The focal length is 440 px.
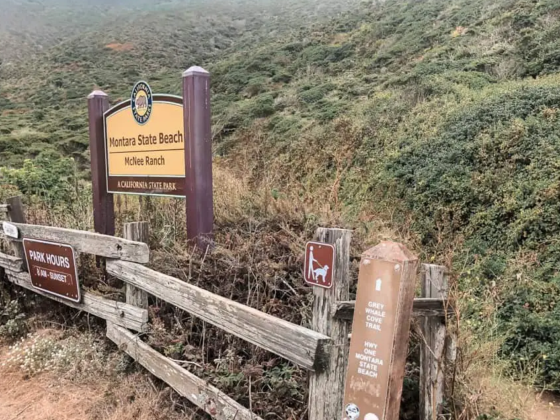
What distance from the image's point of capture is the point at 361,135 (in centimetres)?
1050

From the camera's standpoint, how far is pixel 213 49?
1574 inches

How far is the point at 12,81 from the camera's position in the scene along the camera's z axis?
35.3m

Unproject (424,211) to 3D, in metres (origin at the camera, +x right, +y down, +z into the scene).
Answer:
(2.47, 0.03, 7.52)

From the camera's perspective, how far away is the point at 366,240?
433cm

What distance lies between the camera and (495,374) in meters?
3.88

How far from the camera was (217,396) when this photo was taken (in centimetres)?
279

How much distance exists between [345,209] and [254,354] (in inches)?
154

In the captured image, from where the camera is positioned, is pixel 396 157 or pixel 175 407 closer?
pixel 175 407

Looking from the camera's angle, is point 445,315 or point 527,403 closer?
point 445,315

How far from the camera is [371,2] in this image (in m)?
30.9

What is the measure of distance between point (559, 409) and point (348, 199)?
5.00 metres

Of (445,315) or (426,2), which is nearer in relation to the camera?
(445,315)

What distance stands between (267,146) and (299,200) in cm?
683

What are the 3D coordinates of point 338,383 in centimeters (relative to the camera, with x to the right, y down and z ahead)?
(30, 90, 224)

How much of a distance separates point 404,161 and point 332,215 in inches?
182

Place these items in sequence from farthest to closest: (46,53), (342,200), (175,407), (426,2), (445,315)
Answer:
(46,53) → (426,2) → (342,200) → (175,407) → (445,315)

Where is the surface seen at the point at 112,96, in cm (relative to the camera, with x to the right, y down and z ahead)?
(-997, -677, 2623)

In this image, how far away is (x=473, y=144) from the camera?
778 centimetres

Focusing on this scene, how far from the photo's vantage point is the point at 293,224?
4600mm

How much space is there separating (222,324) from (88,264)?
7.83 ft

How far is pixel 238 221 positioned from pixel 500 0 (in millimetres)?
17328

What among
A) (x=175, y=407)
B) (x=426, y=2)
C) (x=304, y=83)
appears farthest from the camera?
(x=426, y=2)
